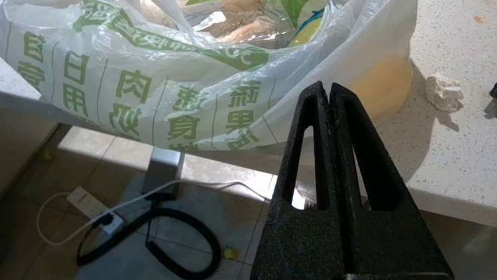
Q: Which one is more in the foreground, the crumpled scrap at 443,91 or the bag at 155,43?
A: The bag.
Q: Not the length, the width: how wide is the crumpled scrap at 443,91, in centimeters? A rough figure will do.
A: Approx. 4cm.
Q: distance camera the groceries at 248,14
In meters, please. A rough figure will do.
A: Approx. 0.46m.
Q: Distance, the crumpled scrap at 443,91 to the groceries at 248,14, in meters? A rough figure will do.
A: Approx. 0.25m.
